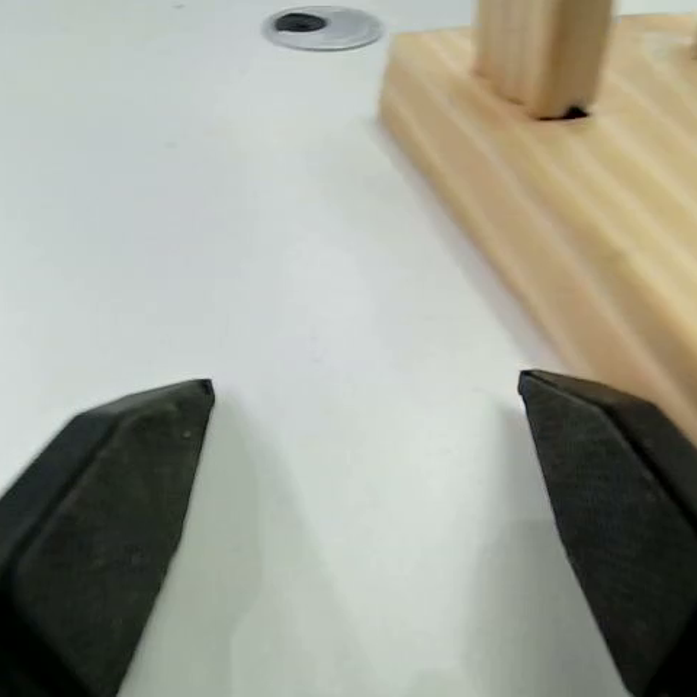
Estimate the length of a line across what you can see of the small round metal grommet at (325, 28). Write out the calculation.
Physical span: about 6.6 cm
Edge pixels: (263, 28), (382, 28)
Span in the image = 382 - 263 = 119 px
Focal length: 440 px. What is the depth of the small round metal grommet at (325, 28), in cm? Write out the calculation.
Distance = focal length * physical span / span in the image = 440 * 6.6 / 119 = 24.4 cm
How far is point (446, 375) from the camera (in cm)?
11.6
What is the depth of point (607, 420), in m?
0.067
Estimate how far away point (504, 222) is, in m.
0.133
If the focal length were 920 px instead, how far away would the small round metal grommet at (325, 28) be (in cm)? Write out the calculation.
Distance = focal length * physical span / span in the image = 920 * 6.6 / 119 = 51.0 cm
